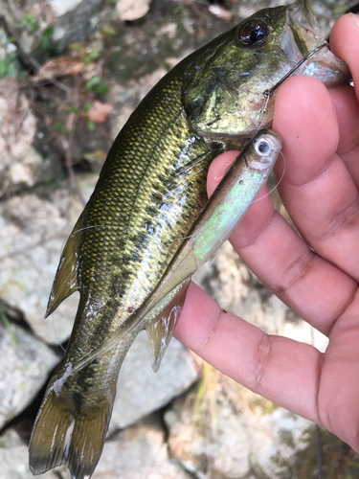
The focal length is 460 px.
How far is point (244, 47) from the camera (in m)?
0.27
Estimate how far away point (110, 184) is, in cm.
27.4
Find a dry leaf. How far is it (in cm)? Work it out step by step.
Pixel: (60, 68)
Opposite edges: (33, 77), (91, 66)
Size in pixels = sqrt((91 - 33)^2 + (77 - 66)^2) = 59 px
Physical size ≈ 6.0 cm
Distance = focal length * physical size / size in pixels = 460 * 6.0 / 59 = 46.8 cm
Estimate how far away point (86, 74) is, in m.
0.47
